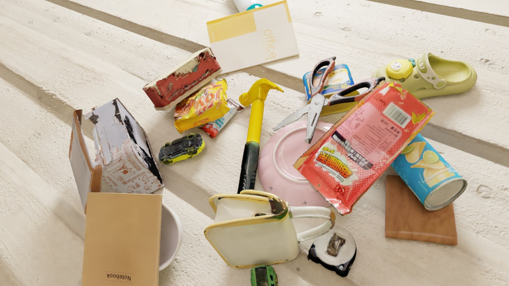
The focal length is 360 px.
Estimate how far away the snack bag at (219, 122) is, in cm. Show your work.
Edge pixels: (236, 102), (206, 133)
Physical size parallel to the image plane ~ 9.2 cm
Size in pixels = sqrt((236 - 206)**2 + (133 - 102)**2) = 43 px
Distance from the camera = focal length * physical size / size in pixels = 360 * 9.2 / 43 = 77.0 cm
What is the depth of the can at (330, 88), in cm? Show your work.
Edge pixels: (305, 93), (354, 83)
Physical size parallel to the image plane ~ 10.1 cm
Size in pixels = sqrt((354 - 305)**2 + (93 - 83)**2) = 50 px
Distance from the camera = focal length * physical size / size in pixels = 360 * 10.1 / 50 = 72.7 cm
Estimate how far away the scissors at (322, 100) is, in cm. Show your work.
Edge pixels: (305, 142), (383, 77)
Physical size parallel to the image plane ~ 18.9 cm
Size in pixels = sqrt((383 - 305)**2 + (142 - 77)**2) = 102 px
Distance from the camera = focal length * physical size / size in pixels = 360 * 18.9 / 102 = 66.7 cm
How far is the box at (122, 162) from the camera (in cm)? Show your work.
Edge pixels: (114, 98), (141, 194)
Physical size parallel to the image plane ~ 19.4 cm
Size in pixels = sqrt((141 - 114)**2 + (194 - 98)**2) = 100 px
Distance from the camera = focal length * physical size / size in pixels = 360 * 19.4 / 100 = 69.8 cm
